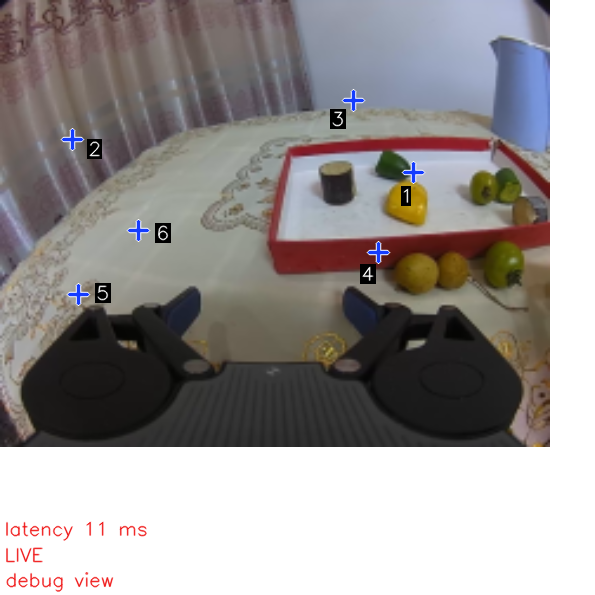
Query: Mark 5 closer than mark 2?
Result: yep
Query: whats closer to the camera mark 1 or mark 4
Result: Between mark 4 and mark 1, the nearer to the camera turns out to be mark 4.
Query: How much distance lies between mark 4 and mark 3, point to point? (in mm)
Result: In the real scene, mark 4 and mark 3 are separated by 1244 mm, point to point.
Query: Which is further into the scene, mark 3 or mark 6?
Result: Comparing how far mark 3 and mark 6 are from the camera, the farther is mark 3.
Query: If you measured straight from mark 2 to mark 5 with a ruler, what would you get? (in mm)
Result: Mark 5 lies at a distance from mark 2 of about 622 mm.
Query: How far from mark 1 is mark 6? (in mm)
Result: The 3D distance between mark 6 and mark 1 comes to 350 mm.
